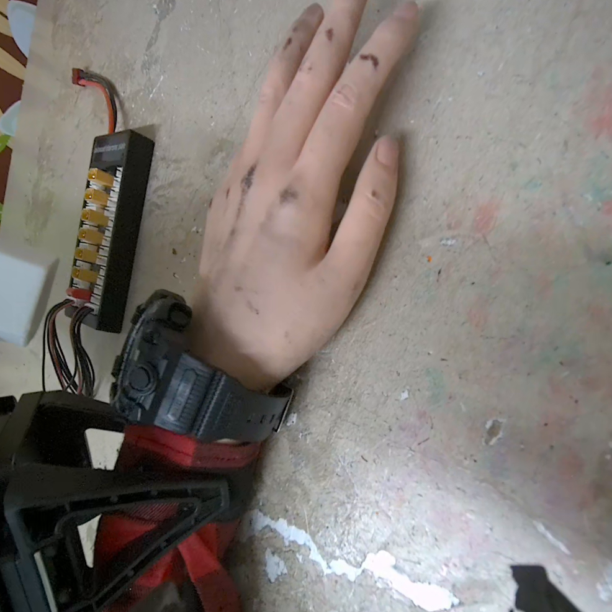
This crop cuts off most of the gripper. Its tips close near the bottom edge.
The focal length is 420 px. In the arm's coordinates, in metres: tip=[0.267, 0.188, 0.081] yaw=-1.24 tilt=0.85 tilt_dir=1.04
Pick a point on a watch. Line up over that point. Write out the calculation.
Watch: pixel (171, 392)
Spot straight below the gripper: (469, 540)
Gap right in the image ≈ -0.095 m
Gap up in the image ≈ 0.051 m
Image right, in the arm's axes = (cos(yaw), sin(yaw)) = (cos(-1.24), sin(-1.24)) = (0.325, -0.946)
Image up, in the arm's axes = (-sin(yaw), cos(yaw)) = (0.946, 0.325)
Move = gap right · image right + gap up · image up = -0.095 · (0.325, -0.946) + 0.051 · (0.946, 0.325) = (0.017, 0.106) m
New position = tip + move = (0.267, 0.188) + (0.017, 0.106) = (0.284, 0.294) m
Length of the move = √(0.017² + 0.106²) = 0.107 m
Already lined up (within 0.02 m)? 0.107 ≥ 0.02, so no
